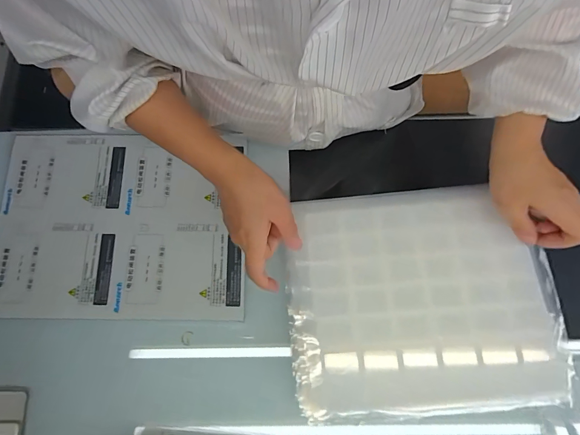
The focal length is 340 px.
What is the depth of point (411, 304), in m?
0.38
